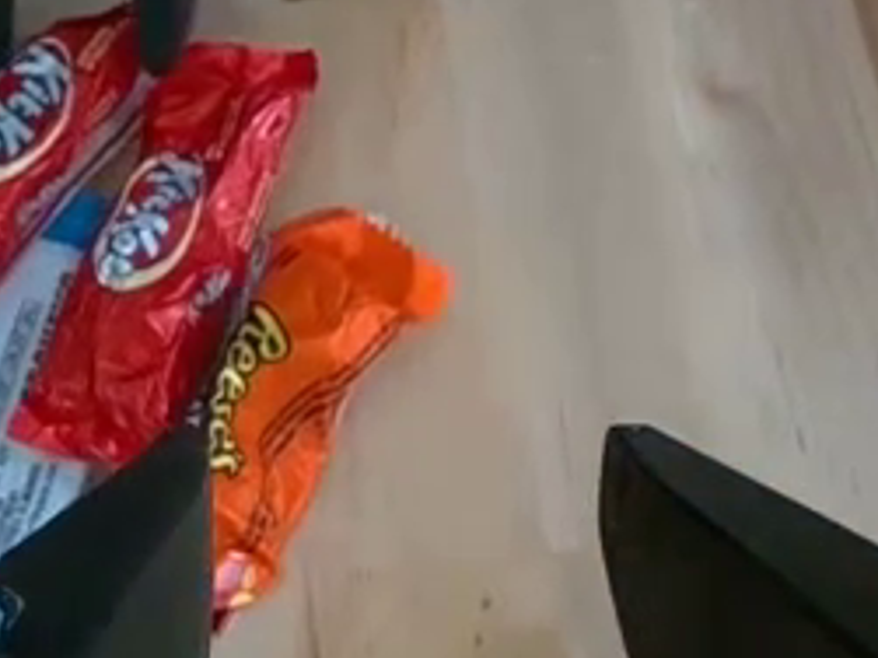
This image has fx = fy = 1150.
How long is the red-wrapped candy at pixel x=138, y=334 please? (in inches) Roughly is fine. End to end, the red-wrapped candy at pixel x=138, y=334 spans about 3 in.
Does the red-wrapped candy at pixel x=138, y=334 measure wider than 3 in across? No
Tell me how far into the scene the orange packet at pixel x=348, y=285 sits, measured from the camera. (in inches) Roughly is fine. Measured from the camera, the orange packet at pixel x=348, y=285 is 8 in away.
